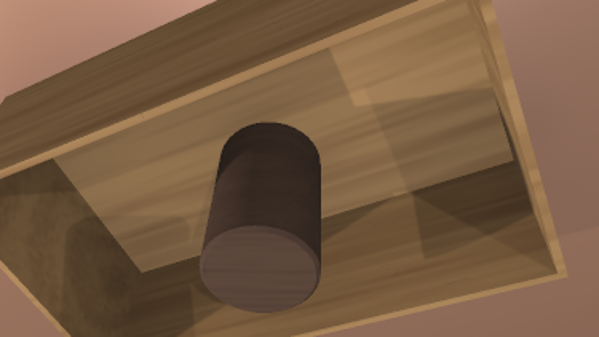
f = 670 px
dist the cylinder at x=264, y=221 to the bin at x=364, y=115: 0.053 metres
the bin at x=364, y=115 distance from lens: 0.200 metres
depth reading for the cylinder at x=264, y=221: 0.163 metres
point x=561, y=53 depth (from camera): 0.191 metres
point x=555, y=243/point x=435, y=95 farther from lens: Point x=435, y=95
